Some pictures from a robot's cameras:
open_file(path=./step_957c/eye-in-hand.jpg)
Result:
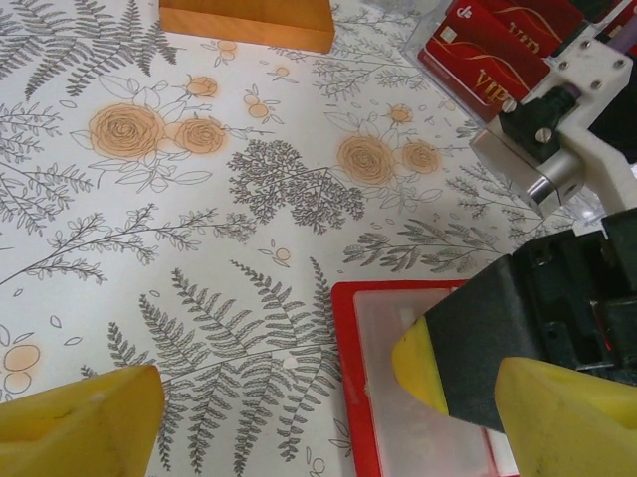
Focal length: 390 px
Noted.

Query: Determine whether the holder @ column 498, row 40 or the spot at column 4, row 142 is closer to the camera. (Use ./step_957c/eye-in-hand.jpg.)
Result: The spot at column 4, row 142
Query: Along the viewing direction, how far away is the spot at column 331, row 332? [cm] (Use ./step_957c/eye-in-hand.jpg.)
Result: 20.3 centimetres
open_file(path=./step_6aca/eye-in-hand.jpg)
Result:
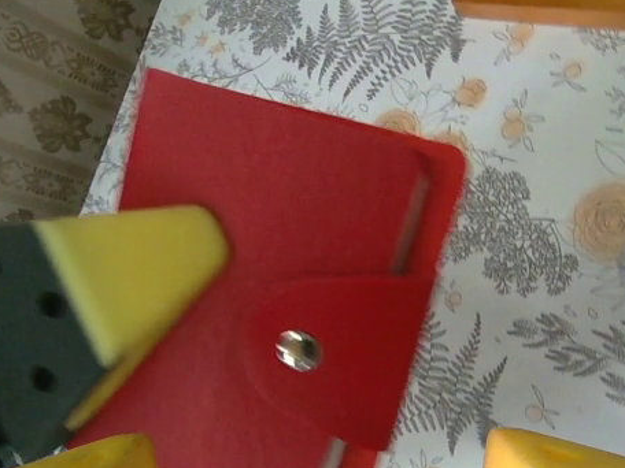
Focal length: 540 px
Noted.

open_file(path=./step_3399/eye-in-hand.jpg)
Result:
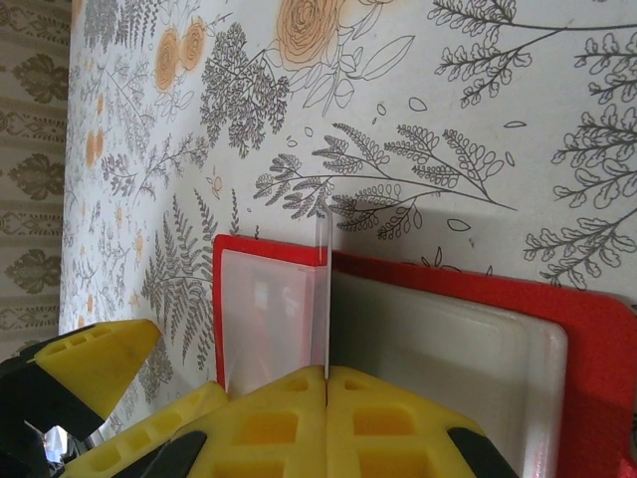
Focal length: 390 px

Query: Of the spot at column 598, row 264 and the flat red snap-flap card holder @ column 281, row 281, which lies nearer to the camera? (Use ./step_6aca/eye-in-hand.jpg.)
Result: The flat red snap-flap card holder @ column 281, row 281
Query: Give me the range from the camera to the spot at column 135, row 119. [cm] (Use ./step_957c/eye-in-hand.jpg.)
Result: 22.8 centimetres
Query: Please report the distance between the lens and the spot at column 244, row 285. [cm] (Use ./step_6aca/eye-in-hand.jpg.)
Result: 13.2 centimetres
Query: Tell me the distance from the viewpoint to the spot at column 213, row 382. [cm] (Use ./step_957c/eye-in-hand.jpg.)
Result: 17.9 centimetres
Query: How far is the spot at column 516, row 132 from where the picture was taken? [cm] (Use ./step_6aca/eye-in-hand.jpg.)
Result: 30.6 centimetres
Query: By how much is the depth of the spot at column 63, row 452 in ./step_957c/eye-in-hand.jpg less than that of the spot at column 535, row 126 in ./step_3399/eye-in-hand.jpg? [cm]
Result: 2.7 centimetres
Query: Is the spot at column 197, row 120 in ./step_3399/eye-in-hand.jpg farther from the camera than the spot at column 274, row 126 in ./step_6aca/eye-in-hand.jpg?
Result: Yes
